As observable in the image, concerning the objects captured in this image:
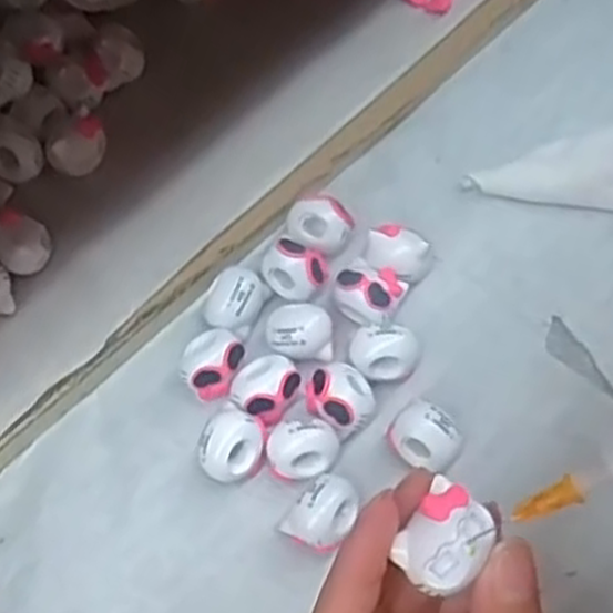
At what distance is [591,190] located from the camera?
361 mm

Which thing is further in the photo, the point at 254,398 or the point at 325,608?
the point at 254,398

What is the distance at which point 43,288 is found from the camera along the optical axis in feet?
1.125

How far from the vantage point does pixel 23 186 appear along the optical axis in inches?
13.96

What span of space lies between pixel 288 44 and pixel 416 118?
0.213ft

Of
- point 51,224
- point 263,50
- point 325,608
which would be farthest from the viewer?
point 263,50

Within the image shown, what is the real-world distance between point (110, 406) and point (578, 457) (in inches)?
6.89

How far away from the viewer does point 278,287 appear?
343 millimetres

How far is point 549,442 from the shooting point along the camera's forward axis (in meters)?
0.323

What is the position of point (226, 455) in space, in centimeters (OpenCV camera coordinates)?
(-2.8, 5.2, 30.8)

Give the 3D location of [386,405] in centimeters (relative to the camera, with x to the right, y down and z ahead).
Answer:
(3.0, 3.7, 33.1)

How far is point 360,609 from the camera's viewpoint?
209 mm

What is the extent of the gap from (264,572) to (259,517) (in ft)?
0.064

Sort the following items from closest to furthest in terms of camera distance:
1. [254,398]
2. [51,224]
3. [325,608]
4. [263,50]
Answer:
1. [325,608]
2. [254,398]
3. [51,224]
4. [263,50]

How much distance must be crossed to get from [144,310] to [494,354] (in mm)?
134

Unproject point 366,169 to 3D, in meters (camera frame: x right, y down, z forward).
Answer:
(0.025, -0.057, 0.371)

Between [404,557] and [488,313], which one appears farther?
[488,313]

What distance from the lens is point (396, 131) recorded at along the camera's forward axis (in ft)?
1.234

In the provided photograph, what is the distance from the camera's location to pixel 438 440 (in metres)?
0.308

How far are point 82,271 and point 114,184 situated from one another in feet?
0.138

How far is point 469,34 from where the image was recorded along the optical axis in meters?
0.389

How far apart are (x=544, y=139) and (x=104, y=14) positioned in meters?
0.197
